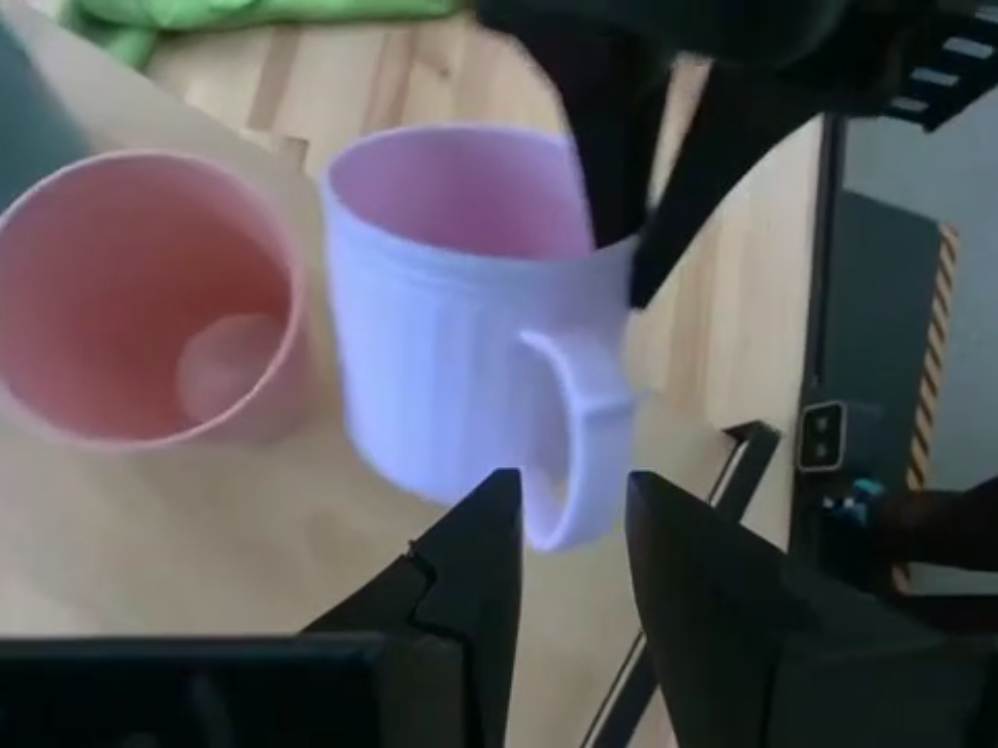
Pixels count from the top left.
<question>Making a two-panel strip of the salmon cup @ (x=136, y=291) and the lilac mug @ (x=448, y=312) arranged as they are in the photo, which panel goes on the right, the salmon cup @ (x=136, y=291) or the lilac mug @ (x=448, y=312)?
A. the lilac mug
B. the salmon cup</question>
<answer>A.</answer>
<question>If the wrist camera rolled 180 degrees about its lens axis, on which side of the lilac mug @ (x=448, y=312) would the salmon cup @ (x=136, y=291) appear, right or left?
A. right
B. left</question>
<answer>A.</answer>
